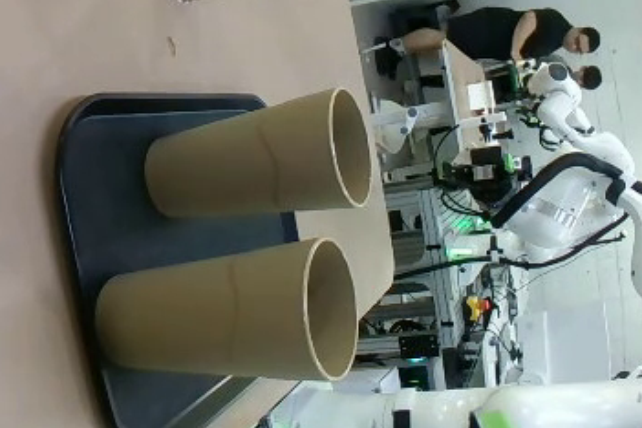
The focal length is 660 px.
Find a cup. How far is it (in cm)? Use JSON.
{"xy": [266, 311], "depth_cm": 36.3}
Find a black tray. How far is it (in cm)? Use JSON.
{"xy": [116, 233], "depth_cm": 45.7}
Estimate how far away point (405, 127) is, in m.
2.717
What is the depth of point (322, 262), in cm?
41.7
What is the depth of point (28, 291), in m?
0.378
